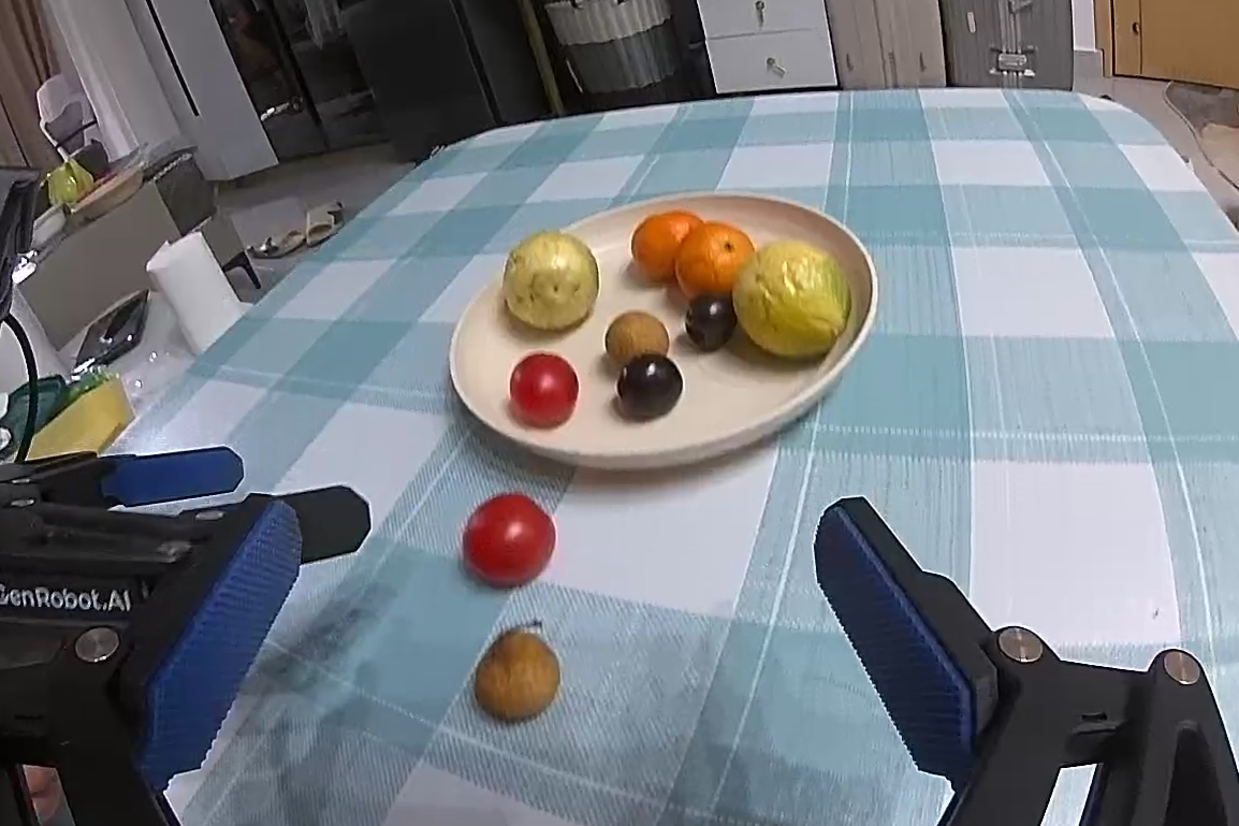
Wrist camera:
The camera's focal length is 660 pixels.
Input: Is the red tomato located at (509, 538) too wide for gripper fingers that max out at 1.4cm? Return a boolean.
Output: true
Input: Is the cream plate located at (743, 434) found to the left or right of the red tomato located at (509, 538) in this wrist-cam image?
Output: right
